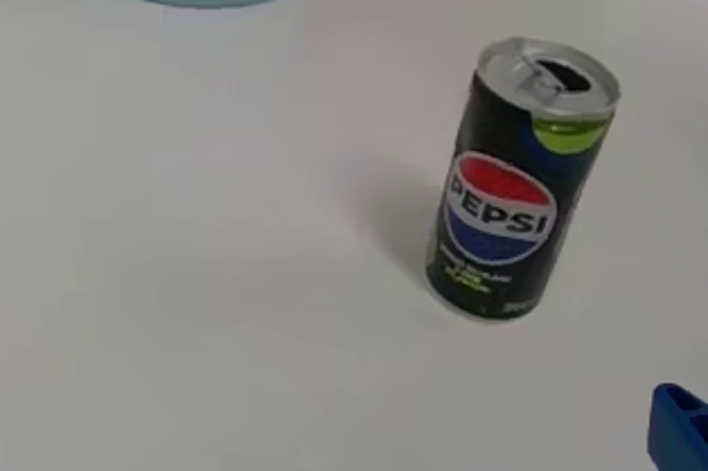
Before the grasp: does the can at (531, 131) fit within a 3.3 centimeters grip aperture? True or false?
False
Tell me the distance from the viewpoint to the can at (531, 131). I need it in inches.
12.0 inches
